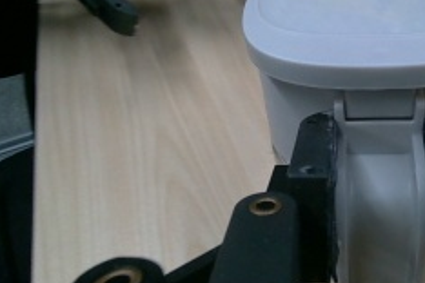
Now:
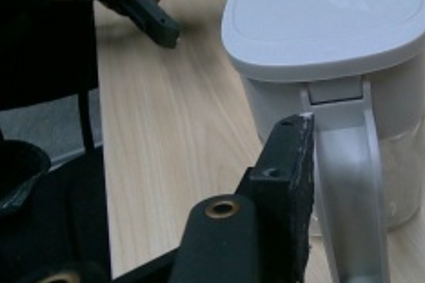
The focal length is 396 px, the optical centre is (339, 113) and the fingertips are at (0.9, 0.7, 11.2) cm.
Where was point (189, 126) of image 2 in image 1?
[139, 125]
